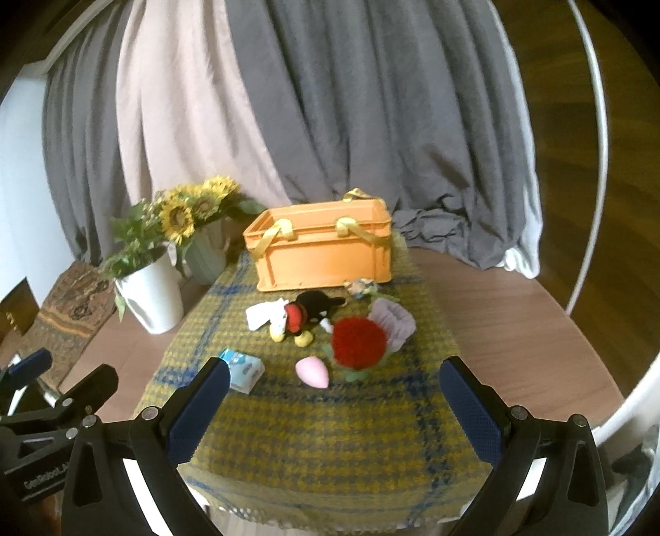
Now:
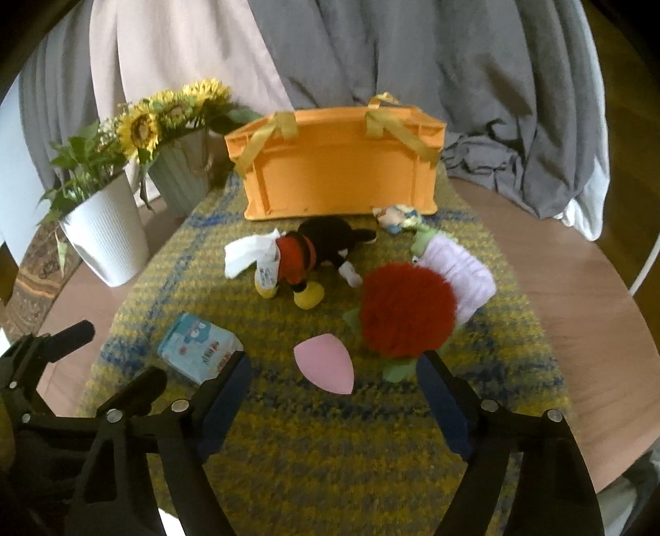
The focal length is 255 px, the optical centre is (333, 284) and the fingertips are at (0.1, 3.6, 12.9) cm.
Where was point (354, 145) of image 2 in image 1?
[330, 240]
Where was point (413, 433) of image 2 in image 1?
[363, 408]
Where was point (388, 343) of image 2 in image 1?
[346, 359]
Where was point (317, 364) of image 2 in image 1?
[308, 372]
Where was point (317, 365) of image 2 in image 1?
[309, 372]
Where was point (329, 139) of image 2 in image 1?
[313, 237]
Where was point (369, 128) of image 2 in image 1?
[339, 230]
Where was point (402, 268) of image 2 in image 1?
[352, 320]
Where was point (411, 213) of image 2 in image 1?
[370, 284]
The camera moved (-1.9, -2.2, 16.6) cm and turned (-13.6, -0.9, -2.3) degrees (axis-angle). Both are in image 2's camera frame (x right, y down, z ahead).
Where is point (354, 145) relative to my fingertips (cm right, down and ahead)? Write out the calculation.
In image 1: (330, 240)
Lens distortion: too large to triangulate
Depth ≈ 28.3 cm
Right of the camera ≈ 2.5 cm
Down from the camera ≈ -17.3 cm
Offset = (right, down, depth) - fingertips = (2.5, -17.3, 28.3) - (0.1, 3.6, 12.9) = (2.4, -20.9, 15.4) cm
Would closing now pinch that exact spot? no
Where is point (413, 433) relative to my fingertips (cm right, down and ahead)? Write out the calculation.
In image 1: (363, 408)
Lens distortion: too large to triangulate
Depth ≈ 15.4 cm
Right of the camera ≈ 5.7 cm
Down from the camera ≈ 10.7 cm
Offset = (right, down, depth) - fingertips = (5.7, 10.7, 15.4) - (0.1, 3.6, 12.9) = (5.6, 7.1, 2.5) cm
Would closing now pinch that exact spot? no
